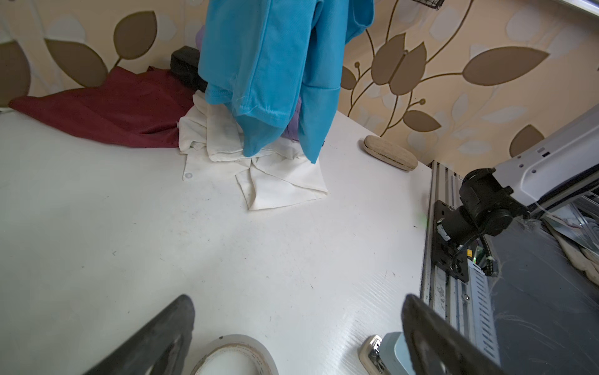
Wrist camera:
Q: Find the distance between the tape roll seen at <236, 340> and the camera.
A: 20.3 centimetres
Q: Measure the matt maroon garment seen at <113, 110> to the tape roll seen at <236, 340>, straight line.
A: 40.8 centimetres
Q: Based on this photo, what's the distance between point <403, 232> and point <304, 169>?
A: 24.1 centimetres
